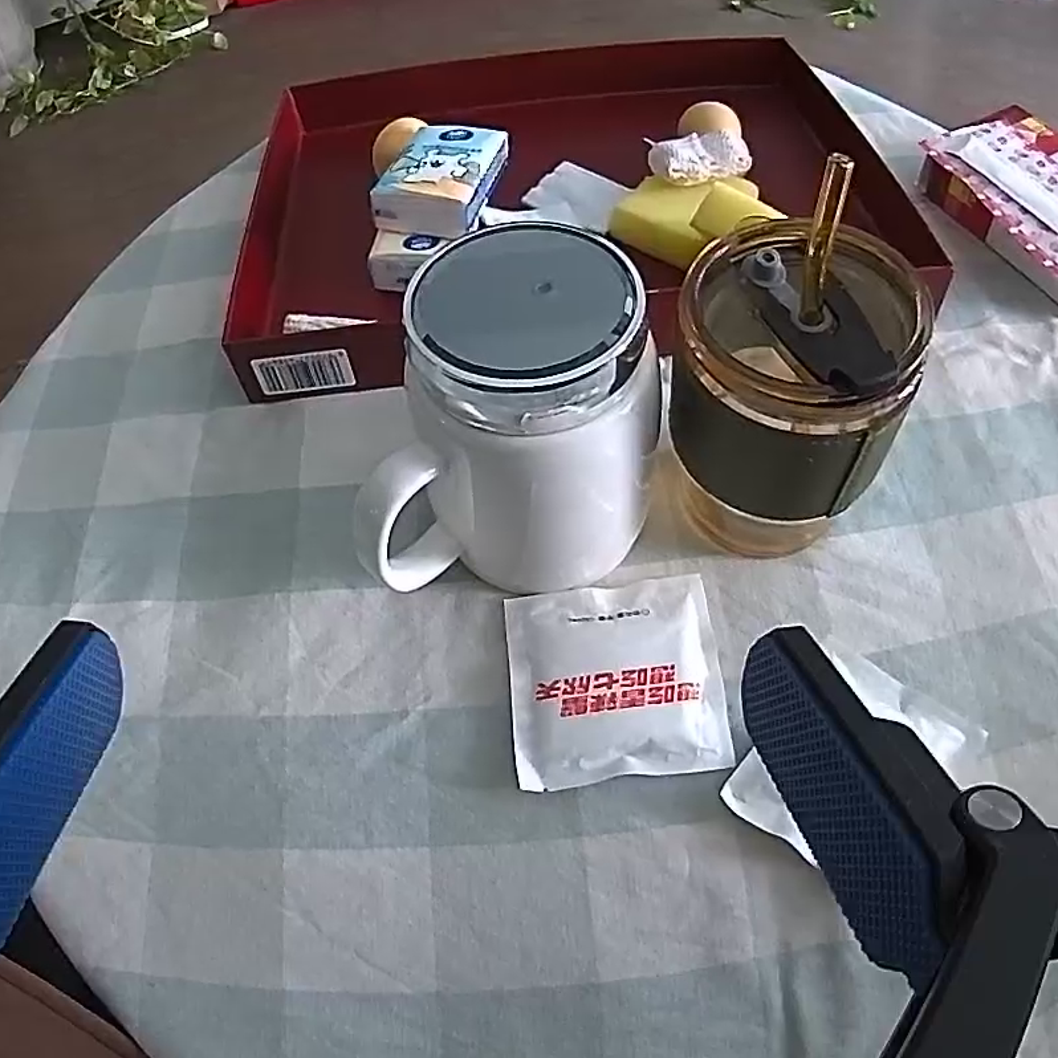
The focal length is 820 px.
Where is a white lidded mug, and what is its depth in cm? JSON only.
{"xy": [521, 428], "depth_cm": 24.0}
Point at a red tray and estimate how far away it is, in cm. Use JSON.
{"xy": [257, 263], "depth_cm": 43.3}
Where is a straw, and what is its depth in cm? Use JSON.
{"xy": [823, 243], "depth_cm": 22.4}
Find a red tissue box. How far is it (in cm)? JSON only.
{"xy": [1045, 203], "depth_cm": 34.5}
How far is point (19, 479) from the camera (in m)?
0.391
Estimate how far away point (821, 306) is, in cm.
24.2
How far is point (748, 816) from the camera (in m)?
0.237
